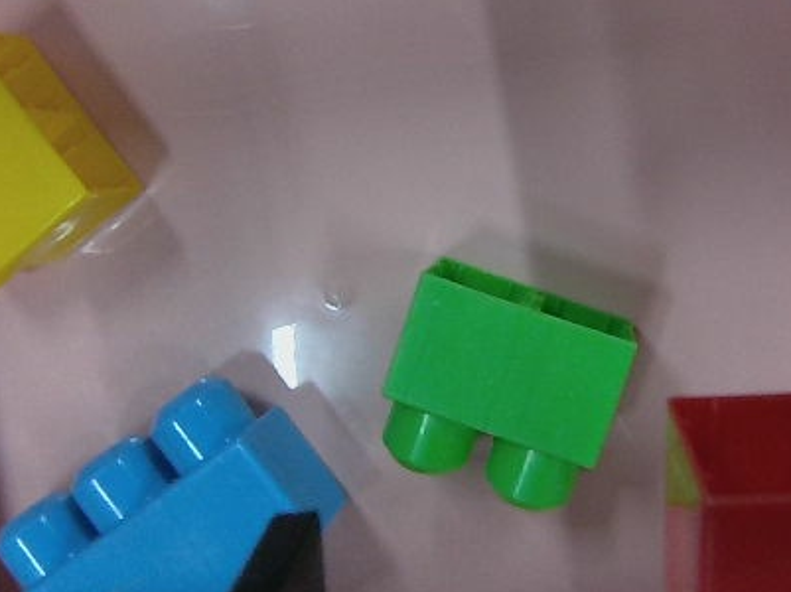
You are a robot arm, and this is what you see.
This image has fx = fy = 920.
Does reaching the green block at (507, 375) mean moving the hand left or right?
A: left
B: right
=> A
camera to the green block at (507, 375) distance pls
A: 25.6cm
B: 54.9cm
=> A
